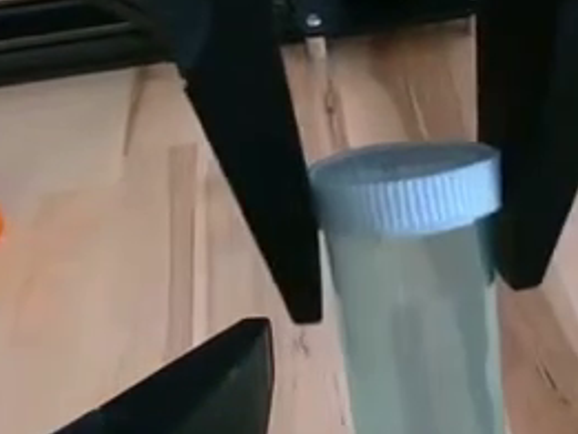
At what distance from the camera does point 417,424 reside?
0.100 meters

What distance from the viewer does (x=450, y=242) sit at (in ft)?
0.304

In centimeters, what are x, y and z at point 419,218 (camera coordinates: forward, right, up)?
(8.8, 1.7, 0.0)

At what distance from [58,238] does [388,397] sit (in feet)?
1.060

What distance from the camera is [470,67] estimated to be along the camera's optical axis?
1.421 feet

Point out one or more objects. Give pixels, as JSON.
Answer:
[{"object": "pale green see-through medicine bottle", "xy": [424, 399]}]

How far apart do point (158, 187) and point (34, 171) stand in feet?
0.254

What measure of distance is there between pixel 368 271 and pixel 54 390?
0.894ft

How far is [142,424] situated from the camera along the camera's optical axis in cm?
7.3

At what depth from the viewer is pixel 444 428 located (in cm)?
10.0

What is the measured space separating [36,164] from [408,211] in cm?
38.2

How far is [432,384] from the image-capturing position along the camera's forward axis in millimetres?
98

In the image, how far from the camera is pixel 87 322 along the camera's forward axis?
35.6 cm

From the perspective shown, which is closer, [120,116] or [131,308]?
[131,308]

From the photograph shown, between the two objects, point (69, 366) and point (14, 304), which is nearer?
point (69, 366)

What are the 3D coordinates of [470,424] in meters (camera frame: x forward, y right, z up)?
(0.100, 0.026, -0.030)

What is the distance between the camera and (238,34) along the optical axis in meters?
0.086

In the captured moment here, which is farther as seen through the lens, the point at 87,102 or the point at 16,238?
the point at 87,102
